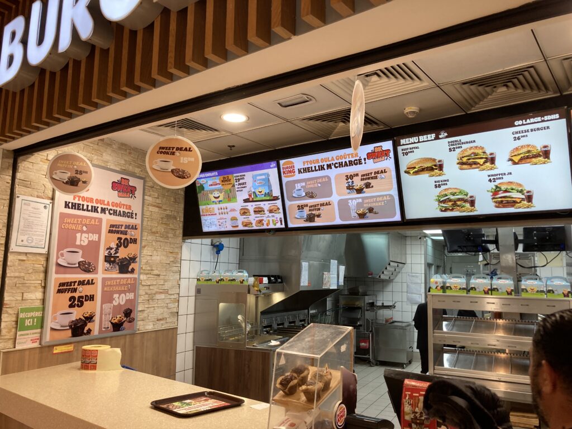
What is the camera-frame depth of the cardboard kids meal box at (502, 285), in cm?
354.1
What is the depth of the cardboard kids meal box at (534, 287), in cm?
341.2
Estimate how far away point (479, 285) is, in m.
3.61
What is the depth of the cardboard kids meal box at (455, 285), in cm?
373.4
